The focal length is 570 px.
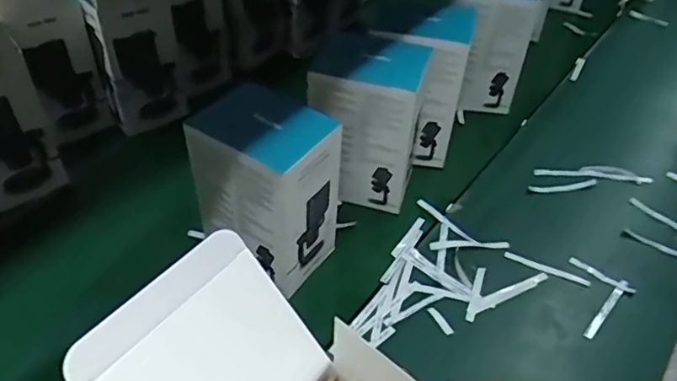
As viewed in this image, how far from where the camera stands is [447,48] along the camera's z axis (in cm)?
81.6

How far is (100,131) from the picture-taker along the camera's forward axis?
0.980 m

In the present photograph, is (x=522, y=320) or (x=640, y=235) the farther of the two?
(x=640, y=235)

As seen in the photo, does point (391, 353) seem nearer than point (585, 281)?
Yes

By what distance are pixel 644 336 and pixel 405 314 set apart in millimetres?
308

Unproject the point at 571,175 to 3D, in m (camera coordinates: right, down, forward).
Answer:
(0.373, -0.024, 0.921)

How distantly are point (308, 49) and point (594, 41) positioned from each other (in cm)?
64.3

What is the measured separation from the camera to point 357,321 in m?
0.741

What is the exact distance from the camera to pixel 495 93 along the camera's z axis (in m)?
1.036

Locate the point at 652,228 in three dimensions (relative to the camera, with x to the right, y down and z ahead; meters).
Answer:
(0.474, 0.058, 0.868)

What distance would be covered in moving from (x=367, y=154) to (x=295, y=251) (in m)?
0.185

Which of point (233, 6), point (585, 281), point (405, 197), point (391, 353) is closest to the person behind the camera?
point (391, 353)

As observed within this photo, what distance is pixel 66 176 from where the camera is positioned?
88.9 cm

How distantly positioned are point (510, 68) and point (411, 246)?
40.0cm

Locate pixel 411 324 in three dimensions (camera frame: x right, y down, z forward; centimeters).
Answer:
(9.4, 17.2, 73.9)

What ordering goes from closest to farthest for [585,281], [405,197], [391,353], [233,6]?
[391,353] < [585,281] < [405,197] < [233,6]

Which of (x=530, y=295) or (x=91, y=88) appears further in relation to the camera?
(x=91, y=88)

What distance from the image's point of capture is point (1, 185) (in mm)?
815

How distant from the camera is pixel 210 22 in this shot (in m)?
1.020

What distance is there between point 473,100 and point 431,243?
33.8 cm

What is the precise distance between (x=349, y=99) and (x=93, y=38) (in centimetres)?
42.1

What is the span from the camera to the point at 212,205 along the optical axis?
73.2cm

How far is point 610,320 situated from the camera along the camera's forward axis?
0.755 m
